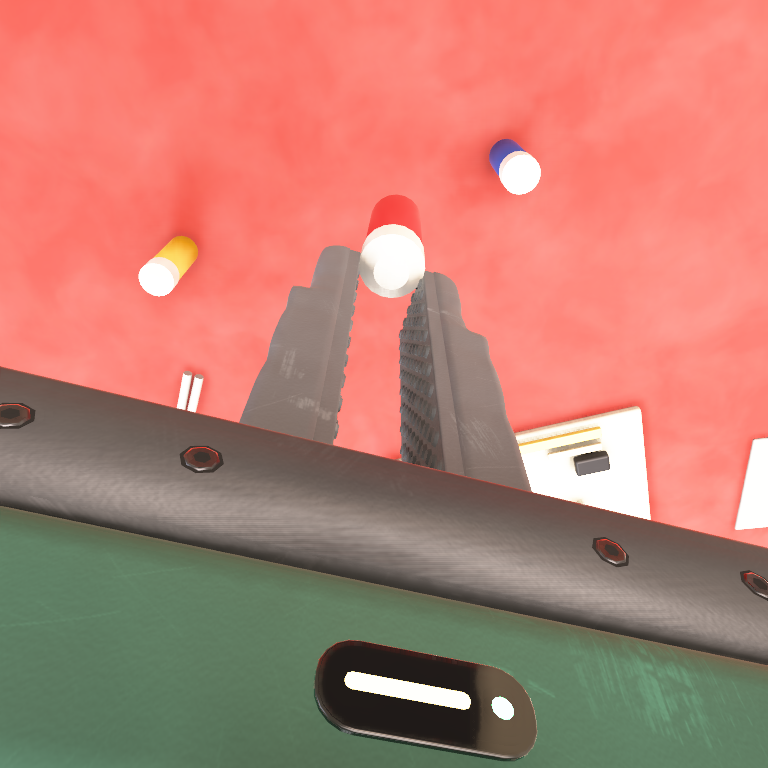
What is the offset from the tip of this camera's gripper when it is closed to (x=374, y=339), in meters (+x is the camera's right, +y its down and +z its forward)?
(-0.005, -0.003, 0.219)

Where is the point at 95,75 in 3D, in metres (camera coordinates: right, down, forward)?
(-0.154, -0.165, 0.324)

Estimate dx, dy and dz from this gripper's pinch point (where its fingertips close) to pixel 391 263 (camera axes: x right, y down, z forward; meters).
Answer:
(0.003, -0.007, -0.016)

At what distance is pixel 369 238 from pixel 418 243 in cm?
1.4

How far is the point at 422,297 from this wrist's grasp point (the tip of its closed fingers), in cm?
2.2

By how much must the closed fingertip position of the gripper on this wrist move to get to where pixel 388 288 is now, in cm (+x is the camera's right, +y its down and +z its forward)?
(0.2, 0.0, -1.3)

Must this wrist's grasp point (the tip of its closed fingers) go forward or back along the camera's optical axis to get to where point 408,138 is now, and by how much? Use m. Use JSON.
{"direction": "forward", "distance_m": 0.154}

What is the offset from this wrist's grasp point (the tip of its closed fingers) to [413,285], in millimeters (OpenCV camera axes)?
(9, -2, -10)

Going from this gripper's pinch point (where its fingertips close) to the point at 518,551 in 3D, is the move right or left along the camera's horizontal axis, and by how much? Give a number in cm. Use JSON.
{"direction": "right", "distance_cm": 1.6}

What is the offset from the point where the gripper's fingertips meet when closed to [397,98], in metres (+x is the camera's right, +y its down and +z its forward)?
(0.008, -0.128, 0.144)

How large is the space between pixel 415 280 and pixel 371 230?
0.95 inches

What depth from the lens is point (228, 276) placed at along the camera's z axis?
38.1 centimetres

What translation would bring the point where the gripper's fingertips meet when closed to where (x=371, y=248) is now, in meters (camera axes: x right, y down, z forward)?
(-0.003, -0.011, -0.014)

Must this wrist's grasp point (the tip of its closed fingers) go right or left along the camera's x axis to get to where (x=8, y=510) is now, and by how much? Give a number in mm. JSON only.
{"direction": "left", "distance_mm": 34}

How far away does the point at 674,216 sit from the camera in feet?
1.18

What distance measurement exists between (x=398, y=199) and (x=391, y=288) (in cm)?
5.0

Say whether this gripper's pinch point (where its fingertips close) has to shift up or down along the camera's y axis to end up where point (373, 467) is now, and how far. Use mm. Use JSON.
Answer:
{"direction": "down", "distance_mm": 37}

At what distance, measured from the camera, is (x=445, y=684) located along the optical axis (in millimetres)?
51

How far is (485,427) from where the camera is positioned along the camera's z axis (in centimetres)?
11.2

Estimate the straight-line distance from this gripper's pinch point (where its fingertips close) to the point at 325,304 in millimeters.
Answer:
49
